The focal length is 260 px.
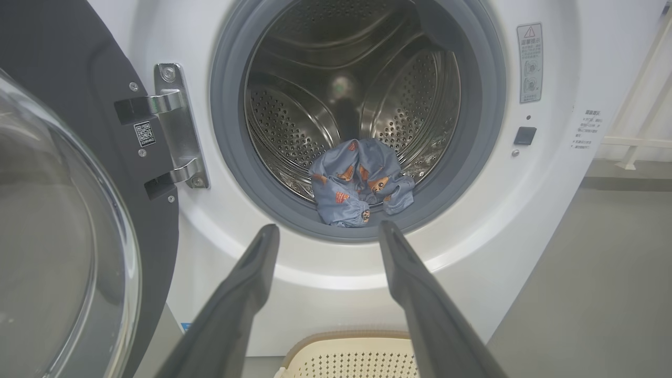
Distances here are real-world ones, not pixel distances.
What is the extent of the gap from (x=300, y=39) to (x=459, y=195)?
0.493 m

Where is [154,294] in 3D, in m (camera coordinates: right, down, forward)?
(-0.200, 0.103, 0.275)

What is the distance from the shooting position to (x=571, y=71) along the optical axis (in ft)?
0.887

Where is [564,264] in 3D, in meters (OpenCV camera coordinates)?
(0.723, 0.207, 0.795)

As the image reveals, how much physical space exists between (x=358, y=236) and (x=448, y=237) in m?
0.140

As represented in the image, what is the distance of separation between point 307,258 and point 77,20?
1.163 feet

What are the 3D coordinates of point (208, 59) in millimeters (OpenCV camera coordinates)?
(-135, -148, 264)

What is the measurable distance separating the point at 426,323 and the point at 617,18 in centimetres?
38.2

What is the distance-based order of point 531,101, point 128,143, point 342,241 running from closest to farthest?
point 128,143, point 531,101, point 342,241

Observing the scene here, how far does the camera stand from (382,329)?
0.481 metres

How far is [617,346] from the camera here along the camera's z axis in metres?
0.560

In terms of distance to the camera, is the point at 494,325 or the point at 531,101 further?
the point at 494,325

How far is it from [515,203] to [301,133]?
20.20 inches

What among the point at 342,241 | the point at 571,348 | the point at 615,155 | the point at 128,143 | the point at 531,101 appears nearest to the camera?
the point at 128,143

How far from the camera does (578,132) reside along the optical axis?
30.0 cm

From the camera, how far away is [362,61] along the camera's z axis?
60.7cm

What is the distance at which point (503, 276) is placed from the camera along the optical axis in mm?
425

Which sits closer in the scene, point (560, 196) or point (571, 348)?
point (560, 196)

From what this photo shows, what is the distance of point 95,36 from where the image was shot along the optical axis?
186 mm

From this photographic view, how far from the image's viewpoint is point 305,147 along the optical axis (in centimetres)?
70.4

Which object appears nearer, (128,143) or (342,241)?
(128,143)

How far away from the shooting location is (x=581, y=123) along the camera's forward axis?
29.4cm

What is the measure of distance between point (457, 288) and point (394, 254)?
415 mm
